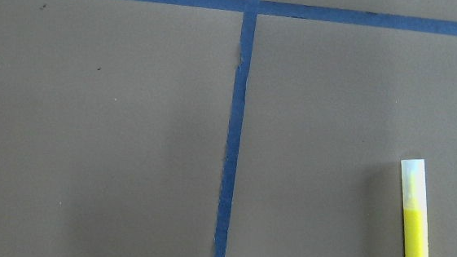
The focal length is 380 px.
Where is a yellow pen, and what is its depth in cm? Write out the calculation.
Position in the image: (413, 169)
Edges: (405, 252), (428, 251)
Size in the image = sqrt((428 - 405)**2 + (252 - 251)**2) = 23 px
Physical size ~ 1.6 cm
Distance = focal length * physical size / size in the image = 380 * 1.6 / 23 = 26.4 cm
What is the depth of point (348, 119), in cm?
28.3
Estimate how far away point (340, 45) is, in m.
0.283
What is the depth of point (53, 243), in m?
0.293
